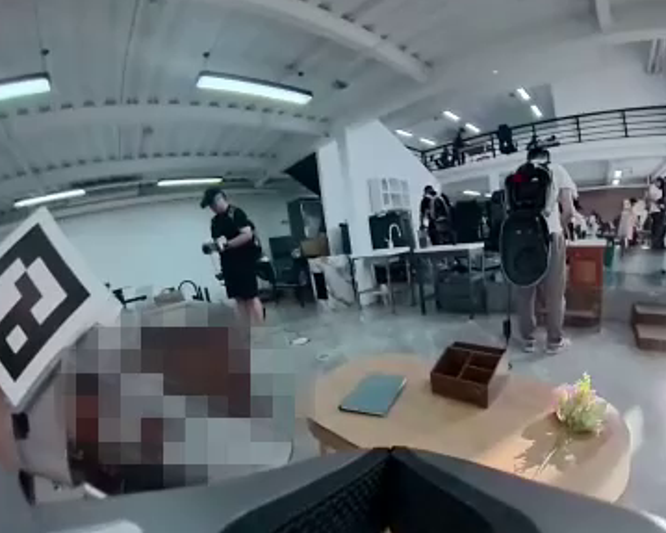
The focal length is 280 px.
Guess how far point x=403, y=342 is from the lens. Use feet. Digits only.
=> 7.7
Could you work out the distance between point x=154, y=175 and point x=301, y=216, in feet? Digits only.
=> 8.7
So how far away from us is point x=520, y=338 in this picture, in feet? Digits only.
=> 6.1
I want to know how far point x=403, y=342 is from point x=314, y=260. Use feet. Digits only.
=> 6.9
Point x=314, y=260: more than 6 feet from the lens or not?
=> Yes
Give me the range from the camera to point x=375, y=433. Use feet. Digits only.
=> 2.0
